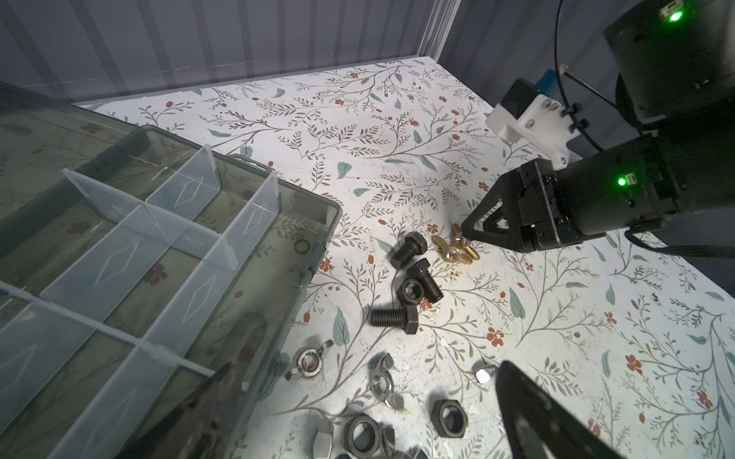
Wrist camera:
Query: Is the point at x=448, y=111 in excess of 0.2 m from the lens?
Result: yes
Query: how much farther is the point at x=113, y=30 compared to the point at x=505, y=199
Give it in meters.
Result: 0.085
Query: Give me the depth of the point at x=559, y=251. Give it in meters.
Result: 0.338
